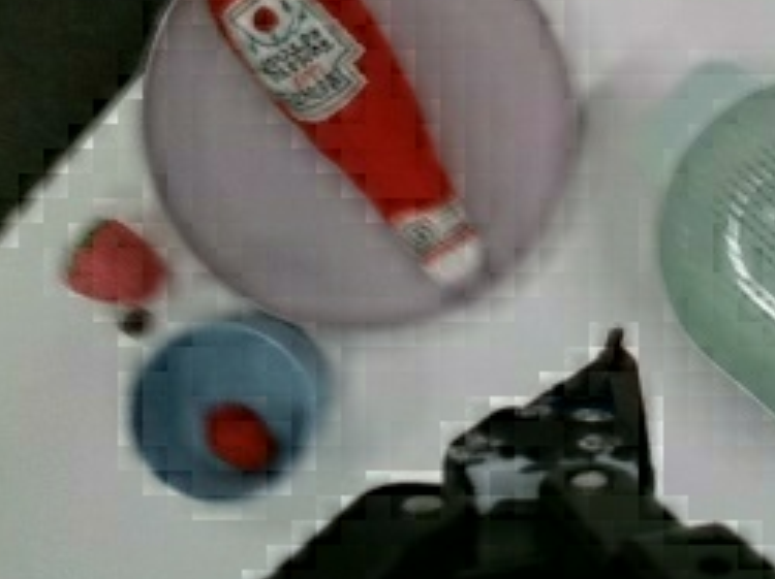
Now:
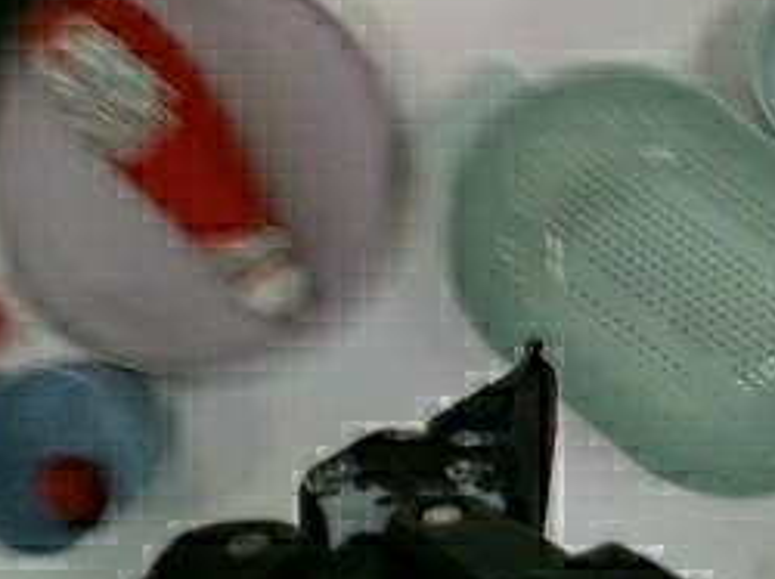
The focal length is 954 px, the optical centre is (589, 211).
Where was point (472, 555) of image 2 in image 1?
on the gripper
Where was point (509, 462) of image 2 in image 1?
on the gripper
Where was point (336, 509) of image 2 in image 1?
on the gripper
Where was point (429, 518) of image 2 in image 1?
on the gripper
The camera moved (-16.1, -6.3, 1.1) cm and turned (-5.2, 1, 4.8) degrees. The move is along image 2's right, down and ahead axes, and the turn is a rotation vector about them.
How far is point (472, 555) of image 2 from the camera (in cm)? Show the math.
In image 1: it moves with the camera, so can't triangulate
Depth by eye: about 9.4 cm
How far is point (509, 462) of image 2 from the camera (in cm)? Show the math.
In image 1: it moves with the camera, so can't triangulate
Depth by eye: about 11.6 cm
